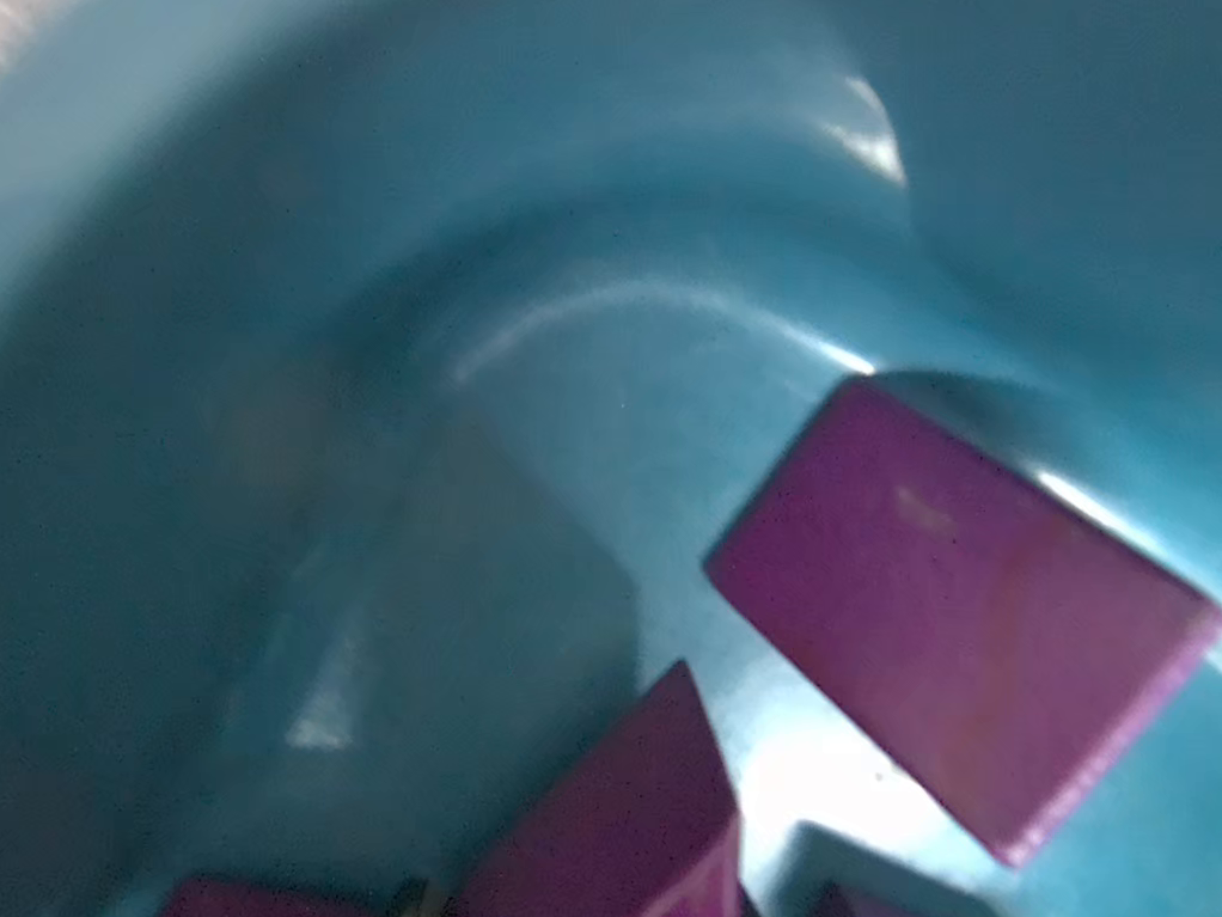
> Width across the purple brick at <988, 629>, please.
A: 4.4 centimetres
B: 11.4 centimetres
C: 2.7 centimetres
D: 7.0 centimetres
C
